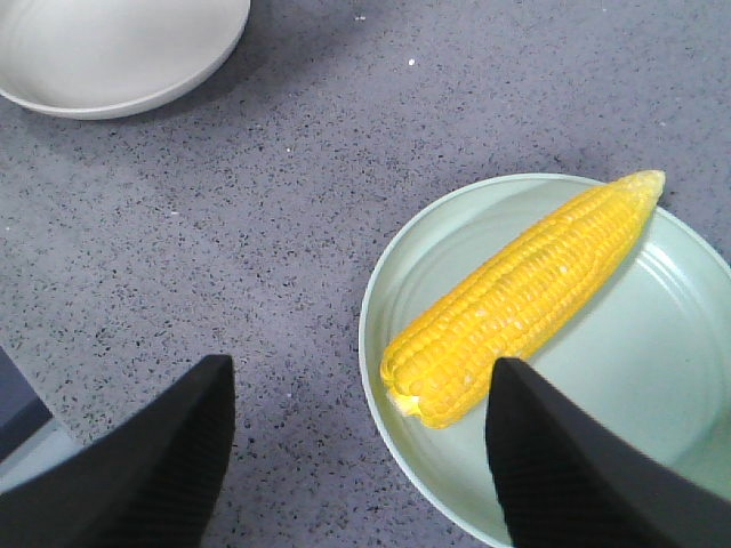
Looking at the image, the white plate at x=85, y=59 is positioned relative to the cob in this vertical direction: up.
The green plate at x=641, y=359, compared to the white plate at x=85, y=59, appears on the right side in the image.
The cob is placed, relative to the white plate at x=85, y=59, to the right in this shot.
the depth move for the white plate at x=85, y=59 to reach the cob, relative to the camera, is closer
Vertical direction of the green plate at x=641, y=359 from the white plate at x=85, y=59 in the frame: down
